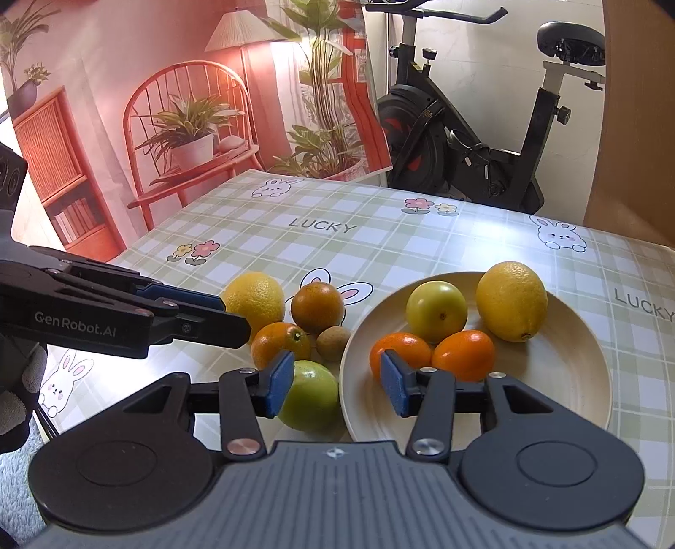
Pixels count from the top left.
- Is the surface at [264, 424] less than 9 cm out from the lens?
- no
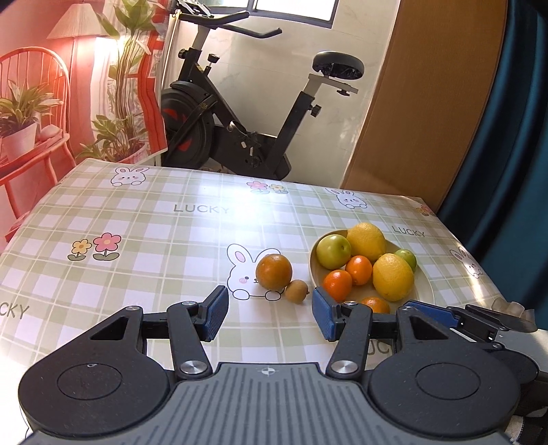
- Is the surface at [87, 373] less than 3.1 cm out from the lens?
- no
